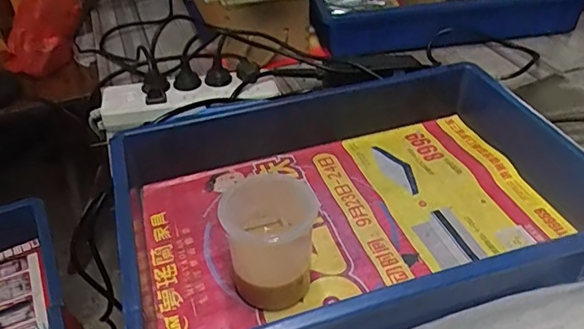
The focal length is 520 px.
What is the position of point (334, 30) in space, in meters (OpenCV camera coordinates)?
(0.058, -0.185, 0.710)

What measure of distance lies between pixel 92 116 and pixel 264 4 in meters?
0.264

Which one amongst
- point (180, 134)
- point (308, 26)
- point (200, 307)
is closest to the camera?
point (200, 307)

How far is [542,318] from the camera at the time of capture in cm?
42.3

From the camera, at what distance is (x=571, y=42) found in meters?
0.754

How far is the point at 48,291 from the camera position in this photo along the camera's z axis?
758 millimetres

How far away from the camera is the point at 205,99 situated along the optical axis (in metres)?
0.603

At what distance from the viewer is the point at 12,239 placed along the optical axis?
69.8 cm

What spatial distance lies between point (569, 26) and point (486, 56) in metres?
0.149

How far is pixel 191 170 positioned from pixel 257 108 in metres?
0.098

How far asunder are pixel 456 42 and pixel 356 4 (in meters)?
0.184

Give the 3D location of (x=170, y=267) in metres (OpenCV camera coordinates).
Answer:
(-0.111, 0.094, 0.471)

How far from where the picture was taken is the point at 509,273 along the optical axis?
40.4cm

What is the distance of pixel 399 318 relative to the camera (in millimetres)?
390

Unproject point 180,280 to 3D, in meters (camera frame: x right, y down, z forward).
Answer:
(-0.099, 0.104, 0.461)

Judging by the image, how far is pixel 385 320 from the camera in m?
0.382

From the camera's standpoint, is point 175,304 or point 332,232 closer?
point 175,304

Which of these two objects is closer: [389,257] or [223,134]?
[389,257]

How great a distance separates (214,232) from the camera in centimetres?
49.7

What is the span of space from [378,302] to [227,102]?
325 mm

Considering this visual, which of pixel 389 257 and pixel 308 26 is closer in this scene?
pixel 389 257

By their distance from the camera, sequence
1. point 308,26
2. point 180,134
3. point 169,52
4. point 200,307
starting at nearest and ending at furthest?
point 200,307
point 180,134
point 169,52
point 308,26

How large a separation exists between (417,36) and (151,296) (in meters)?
0.517
